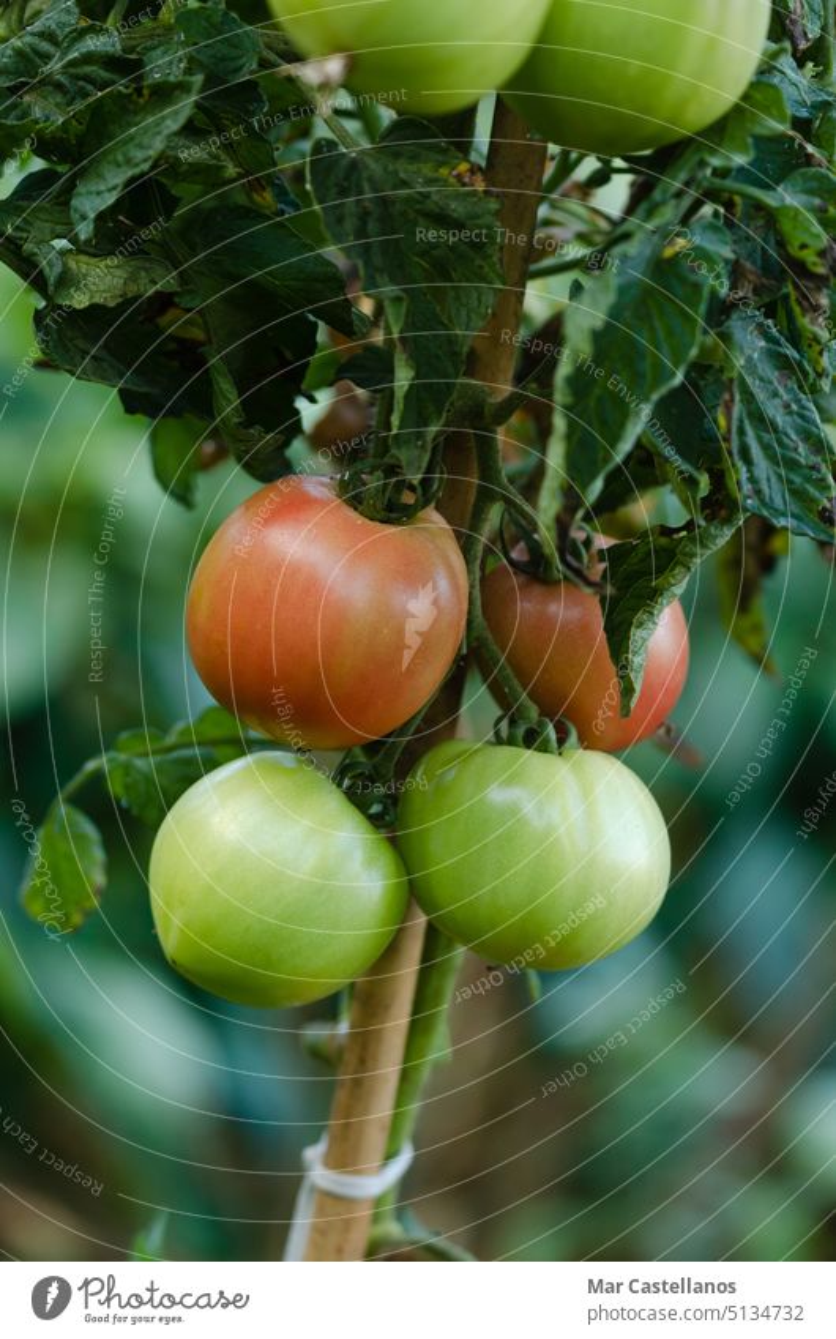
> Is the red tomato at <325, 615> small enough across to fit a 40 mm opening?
Nope
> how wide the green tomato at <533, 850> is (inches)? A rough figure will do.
3 in, roughly.
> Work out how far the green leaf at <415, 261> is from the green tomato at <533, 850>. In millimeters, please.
Close to 156 mm.
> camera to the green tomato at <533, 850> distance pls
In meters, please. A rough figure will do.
About 0.54 m.
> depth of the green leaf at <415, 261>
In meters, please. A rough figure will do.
It's about 0.49 m away.
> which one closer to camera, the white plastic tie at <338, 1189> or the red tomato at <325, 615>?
Looks like the red tomato.
